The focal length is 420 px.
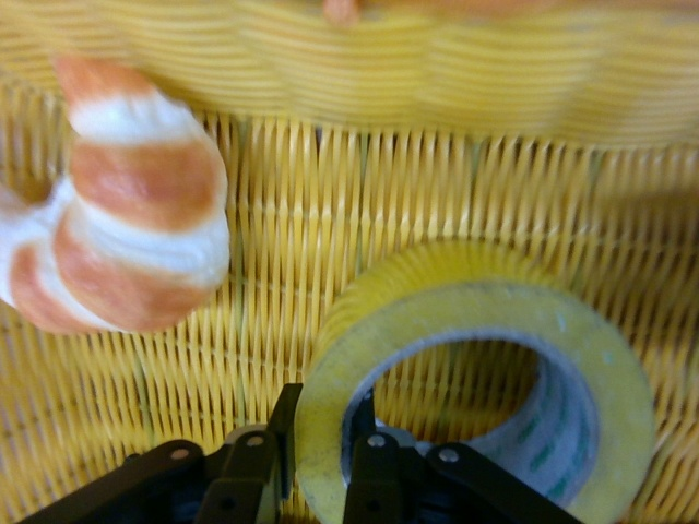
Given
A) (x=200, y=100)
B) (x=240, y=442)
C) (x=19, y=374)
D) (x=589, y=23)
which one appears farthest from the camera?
(x=19, y=374)

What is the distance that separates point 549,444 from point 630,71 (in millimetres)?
124

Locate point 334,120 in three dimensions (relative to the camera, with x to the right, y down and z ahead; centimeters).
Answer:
(-0.7, -5.3, 15.2)

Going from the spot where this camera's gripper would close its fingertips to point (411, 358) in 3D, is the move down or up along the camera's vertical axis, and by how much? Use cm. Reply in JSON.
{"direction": "up", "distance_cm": 2.3}

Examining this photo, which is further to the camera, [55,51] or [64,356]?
[64,356]

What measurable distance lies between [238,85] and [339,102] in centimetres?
3.3

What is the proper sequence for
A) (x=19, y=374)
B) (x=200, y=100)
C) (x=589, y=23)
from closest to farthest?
1. (x=589, y=23)
2. (x=200, y=100)
3. (x=19, y=374)

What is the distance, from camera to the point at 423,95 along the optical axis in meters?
0.13

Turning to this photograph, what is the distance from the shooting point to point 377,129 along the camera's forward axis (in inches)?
6.11

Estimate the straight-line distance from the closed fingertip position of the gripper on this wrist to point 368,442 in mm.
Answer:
50

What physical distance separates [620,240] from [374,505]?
5.24 inches

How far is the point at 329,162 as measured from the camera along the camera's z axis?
0.530ft

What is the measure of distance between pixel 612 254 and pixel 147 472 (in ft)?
0.55

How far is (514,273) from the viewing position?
0.13m

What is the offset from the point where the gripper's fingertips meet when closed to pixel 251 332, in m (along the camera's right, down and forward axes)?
(-0.034, -0.034, 0.020)

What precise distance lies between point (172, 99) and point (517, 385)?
0.560 feet

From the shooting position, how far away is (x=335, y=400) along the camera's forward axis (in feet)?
0.42

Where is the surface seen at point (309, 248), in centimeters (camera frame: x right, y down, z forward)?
(-1.7, -0.7, 17.1)

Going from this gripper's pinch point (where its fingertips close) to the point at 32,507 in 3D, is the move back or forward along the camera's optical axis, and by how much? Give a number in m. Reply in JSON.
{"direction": "forward", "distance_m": 0.030}

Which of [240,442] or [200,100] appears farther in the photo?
[200,100]

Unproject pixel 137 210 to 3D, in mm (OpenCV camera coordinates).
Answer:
(-63, -17, 123)

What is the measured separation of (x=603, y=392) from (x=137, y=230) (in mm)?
145

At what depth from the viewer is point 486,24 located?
0.10 metres

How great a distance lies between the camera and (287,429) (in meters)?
0.13

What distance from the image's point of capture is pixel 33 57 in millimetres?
136

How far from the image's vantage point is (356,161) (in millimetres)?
160
